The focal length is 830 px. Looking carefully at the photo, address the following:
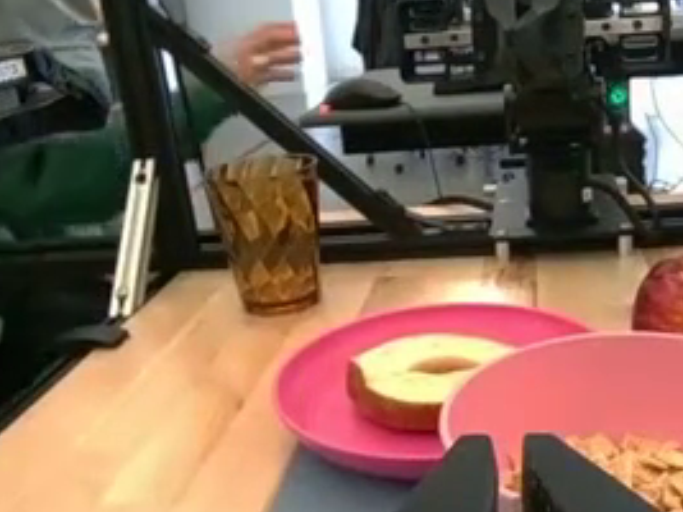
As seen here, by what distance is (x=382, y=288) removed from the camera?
700 mm

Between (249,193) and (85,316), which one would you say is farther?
(85,316)

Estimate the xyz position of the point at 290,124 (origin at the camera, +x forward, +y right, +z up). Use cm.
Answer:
(74.2, -4.2, 11.3)

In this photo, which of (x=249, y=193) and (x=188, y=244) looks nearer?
(x=249, y=193)

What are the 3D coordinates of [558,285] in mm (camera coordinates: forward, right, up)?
(656, 177, -24)

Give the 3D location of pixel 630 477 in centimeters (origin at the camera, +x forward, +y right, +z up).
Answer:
(32.1, 11.8, -9.0)

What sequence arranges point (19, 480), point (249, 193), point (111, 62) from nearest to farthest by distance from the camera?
point (19, 480) → point (249, 193) → point (111, 62)

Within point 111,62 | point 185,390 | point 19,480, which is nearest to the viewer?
point 19,480

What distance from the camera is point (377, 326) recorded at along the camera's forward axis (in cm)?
54.8

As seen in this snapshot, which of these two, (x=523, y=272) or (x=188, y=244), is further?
(x=188, y=244)

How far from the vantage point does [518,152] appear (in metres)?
0.728

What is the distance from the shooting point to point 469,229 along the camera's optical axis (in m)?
0.748

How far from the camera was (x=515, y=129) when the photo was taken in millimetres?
709

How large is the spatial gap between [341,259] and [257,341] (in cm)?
17.8

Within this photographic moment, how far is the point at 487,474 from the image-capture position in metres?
0.089

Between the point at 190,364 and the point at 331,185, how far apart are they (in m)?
0.232

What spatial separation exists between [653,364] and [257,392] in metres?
0.263

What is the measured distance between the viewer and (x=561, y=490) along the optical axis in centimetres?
8.5

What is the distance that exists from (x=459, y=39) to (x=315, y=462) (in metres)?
0.304

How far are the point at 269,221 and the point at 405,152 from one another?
2.037 ft

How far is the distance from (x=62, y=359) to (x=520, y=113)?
1.353 feet

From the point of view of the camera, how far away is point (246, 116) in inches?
29.47

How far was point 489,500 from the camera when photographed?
0.081 meters
